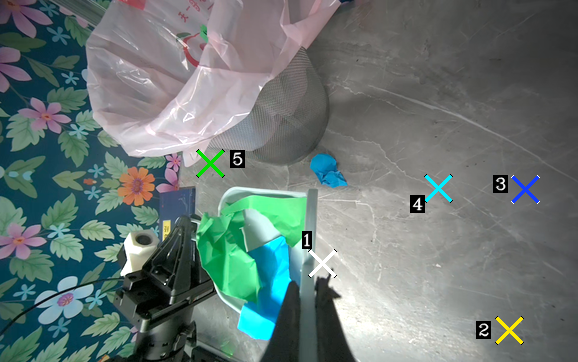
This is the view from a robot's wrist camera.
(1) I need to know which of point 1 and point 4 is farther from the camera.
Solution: Point 1
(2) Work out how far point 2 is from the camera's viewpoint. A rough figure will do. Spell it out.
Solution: Ten inches
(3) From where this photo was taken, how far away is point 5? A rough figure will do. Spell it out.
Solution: Twenty-two inches
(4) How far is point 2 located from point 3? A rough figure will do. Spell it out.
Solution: Seven inches
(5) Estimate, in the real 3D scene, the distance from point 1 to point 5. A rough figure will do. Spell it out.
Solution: Fifteen inches
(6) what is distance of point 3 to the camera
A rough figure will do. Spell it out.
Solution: Eleven inches
